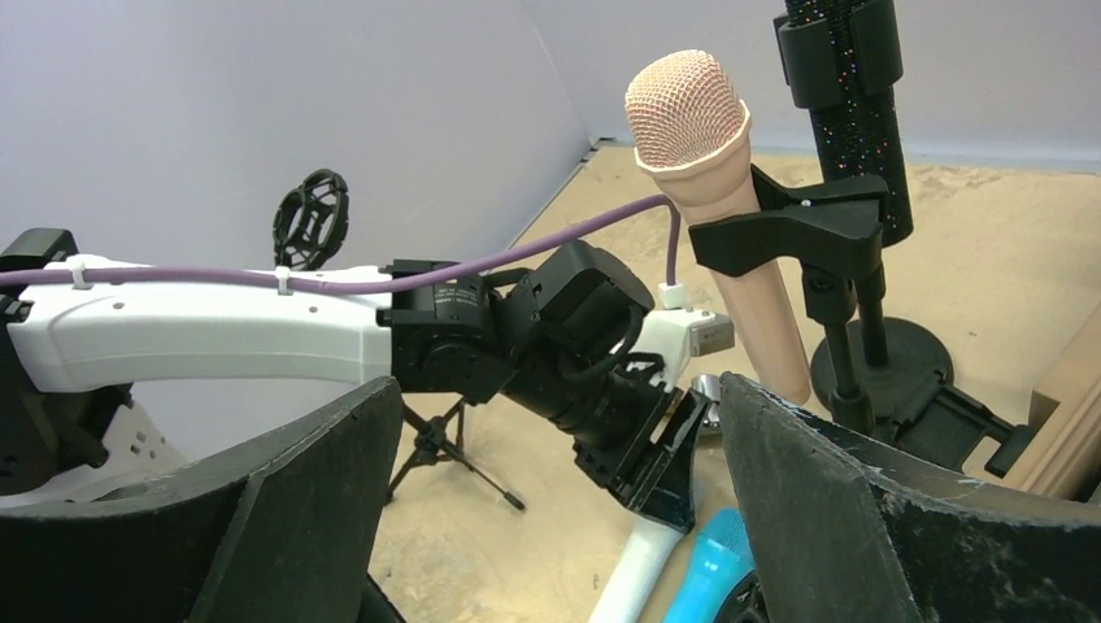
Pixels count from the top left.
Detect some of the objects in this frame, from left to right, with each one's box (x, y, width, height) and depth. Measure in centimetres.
- black microphone stand: [273, 169, 253, 342], 48.2 cm
- black tripod: [386, 398, 140, 113], 60.4 cm
- blue microphone: [663, 507, 91, 116], 41.2 cm
- black microphone stand: [688, 166, 347, 310], 22.8 cm
- black microphone stand: [774, 0, 180, 417], 25.6 cm

